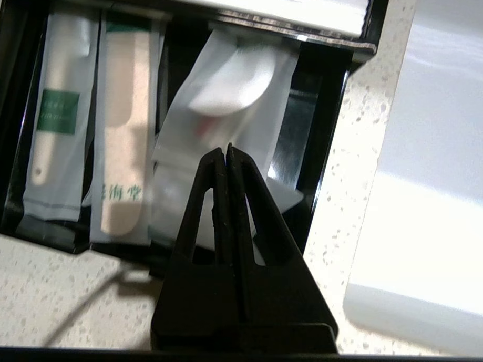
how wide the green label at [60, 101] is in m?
0.025 m
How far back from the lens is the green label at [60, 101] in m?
0.224 m
